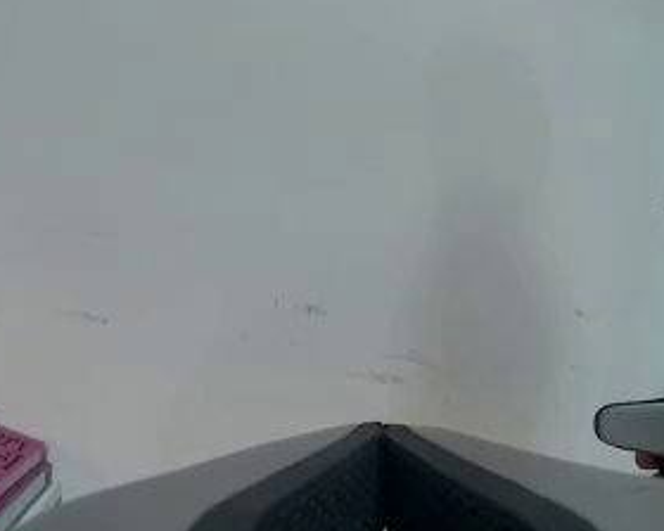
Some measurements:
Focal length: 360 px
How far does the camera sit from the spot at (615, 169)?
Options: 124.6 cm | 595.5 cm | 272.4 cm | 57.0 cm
57.0 cm
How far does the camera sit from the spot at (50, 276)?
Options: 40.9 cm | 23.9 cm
40.9 cm
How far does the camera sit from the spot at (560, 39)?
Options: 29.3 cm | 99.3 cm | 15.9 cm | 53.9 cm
53.9 cm
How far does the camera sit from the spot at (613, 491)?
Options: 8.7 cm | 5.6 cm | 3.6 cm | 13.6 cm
5.6 cm
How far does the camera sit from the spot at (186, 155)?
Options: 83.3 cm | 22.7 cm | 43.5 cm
43.5 cm
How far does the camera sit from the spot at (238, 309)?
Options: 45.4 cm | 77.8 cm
45.4 cm
